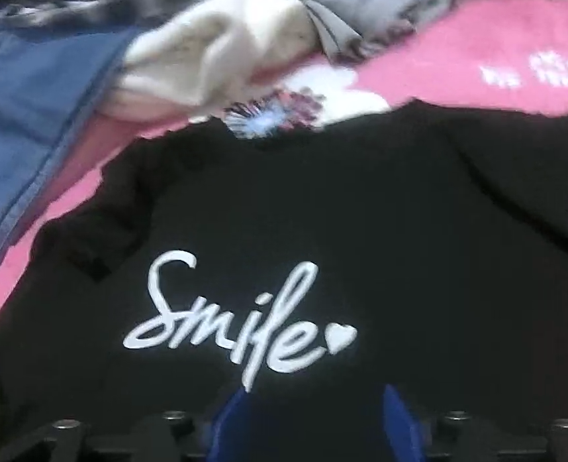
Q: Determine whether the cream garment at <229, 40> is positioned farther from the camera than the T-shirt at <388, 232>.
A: yes
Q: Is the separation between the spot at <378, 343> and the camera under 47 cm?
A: yes
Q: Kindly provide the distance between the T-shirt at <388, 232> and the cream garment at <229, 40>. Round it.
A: 28 cm
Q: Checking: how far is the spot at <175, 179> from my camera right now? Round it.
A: 44 cm
